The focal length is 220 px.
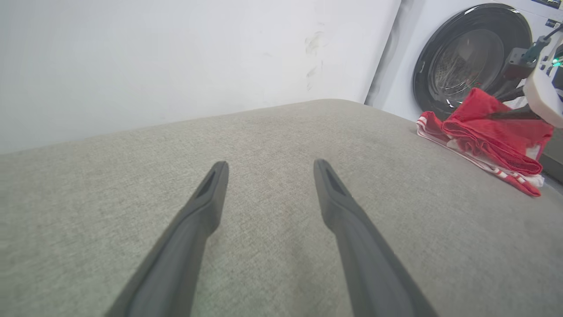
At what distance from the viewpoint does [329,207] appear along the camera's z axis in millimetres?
80

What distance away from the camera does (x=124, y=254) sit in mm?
115

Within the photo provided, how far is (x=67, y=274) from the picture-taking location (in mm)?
101

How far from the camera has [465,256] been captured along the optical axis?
0.160 meters

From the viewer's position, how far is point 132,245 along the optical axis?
121 mm

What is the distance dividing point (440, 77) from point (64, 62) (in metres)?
1.191

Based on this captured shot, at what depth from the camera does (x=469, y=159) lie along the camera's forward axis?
0.323 meters

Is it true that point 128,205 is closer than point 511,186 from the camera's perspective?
Yes

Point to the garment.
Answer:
[488,132]

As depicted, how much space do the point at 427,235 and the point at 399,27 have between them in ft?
3.487

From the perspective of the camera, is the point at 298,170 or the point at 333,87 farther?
the point at 333,87

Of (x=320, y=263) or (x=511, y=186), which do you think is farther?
(x=511, y=186)

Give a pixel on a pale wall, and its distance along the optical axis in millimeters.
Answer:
[176,57], 410 millimeters

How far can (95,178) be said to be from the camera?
16.6 centimetres

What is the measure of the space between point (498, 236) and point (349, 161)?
15.3 centimetres

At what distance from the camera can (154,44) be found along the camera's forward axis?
1.235 ft

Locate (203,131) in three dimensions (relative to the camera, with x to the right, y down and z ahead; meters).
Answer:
(-0.099, -0.024, 0.273)

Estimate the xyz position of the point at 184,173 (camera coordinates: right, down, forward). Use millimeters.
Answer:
(-84, 21, 185)

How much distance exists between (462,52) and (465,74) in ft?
0.288
